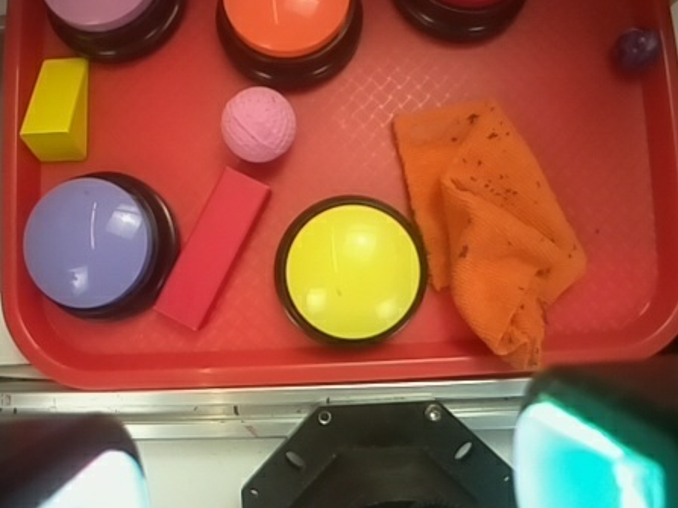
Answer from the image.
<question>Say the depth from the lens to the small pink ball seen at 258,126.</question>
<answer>26.1 cm</answer>
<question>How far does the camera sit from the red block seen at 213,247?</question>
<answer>27.6 cm</answer>
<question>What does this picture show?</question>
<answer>A top-down view of a tray holding several round coloured buttons, a couple of blocks, two small balls and a crumpled cloth, with parts of a gripper at the bottom edge.</answer>
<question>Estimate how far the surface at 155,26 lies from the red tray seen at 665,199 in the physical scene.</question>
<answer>32.0 cm</answer>
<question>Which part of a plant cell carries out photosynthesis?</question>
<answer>The chloroplast</answer>
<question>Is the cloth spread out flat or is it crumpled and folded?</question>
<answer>Crumpled and folded</answer>
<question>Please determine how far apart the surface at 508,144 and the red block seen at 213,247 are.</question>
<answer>17.2 cm</answer>
